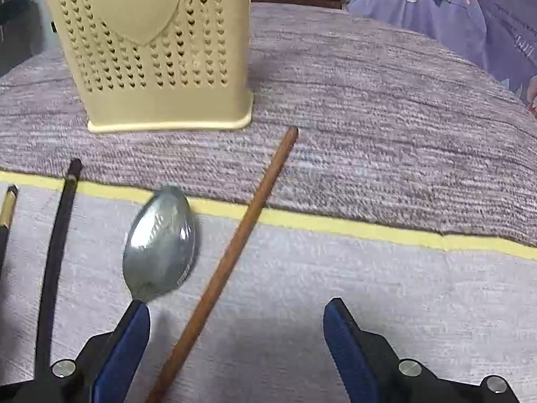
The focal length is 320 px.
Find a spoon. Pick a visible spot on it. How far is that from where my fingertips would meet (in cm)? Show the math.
Where the fingertips would meet: pixel (239, 309), depth: about 12.9 cm
Spoon: pixel (161, 243), depth: about 14.4 cm
Forward = object depth - fingertip depth = 14.4 - 12.9 = 1.5 cm
Right of the fingertips: about -3.5 cm
Down from the fingertips: about -2.6 cm
Total distance = sqrt(forward^2 + right^2 + down^2) = sqrt(1.5^2 + (-3.5)^2 + (-2.6)^2) = 4.6 cm
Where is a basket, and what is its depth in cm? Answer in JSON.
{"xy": [149, 0], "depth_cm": 15.5}
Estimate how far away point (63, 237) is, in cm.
16.7
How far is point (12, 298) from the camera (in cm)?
14.2
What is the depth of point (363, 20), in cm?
44.3
